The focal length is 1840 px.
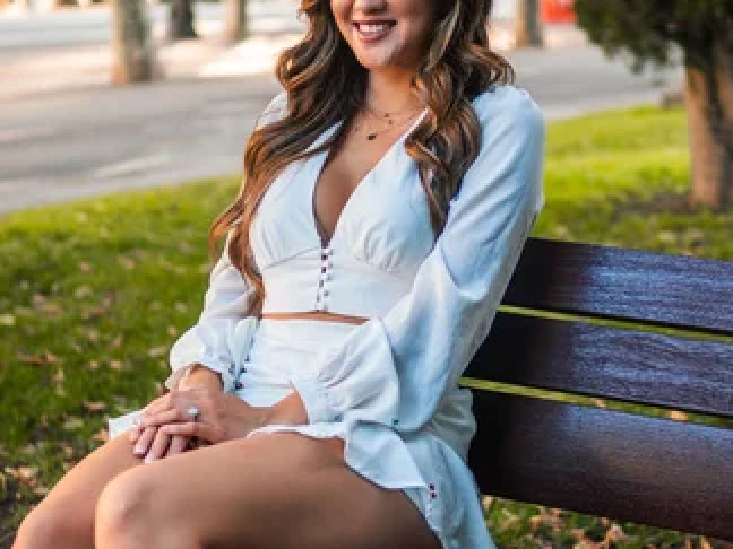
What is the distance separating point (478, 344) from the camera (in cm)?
333

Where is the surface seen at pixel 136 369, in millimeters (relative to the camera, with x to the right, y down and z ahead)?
(-819, 339, 6598)

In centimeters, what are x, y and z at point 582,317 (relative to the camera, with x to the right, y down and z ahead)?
(43, 9, 369)

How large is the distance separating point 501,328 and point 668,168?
7.97m

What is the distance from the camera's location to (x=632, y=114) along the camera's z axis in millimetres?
17510

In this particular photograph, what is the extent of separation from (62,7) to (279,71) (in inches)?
2415

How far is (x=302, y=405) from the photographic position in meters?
3.32

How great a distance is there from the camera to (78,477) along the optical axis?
322 cm

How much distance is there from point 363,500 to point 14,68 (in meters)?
26.4

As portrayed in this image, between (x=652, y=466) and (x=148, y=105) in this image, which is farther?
(x=148, y=105)

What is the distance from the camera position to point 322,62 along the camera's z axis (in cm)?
373

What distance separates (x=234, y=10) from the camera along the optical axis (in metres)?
34.6

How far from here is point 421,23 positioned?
11.7 feet

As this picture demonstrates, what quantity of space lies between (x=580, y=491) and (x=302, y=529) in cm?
62

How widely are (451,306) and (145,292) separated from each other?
471 centimetres

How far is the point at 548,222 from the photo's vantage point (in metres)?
9.17

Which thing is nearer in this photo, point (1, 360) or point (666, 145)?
point (1, 360)

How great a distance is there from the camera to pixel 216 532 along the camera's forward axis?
293cm

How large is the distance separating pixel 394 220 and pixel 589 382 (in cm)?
48

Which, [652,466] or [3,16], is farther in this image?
[3,16]

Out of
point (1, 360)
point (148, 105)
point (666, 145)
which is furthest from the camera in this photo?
point (148, 105)

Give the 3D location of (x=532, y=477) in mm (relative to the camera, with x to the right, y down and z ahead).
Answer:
(313, 383, 3465)

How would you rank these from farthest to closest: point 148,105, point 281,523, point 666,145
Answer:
point 148,105, point 666,145, point 281,523
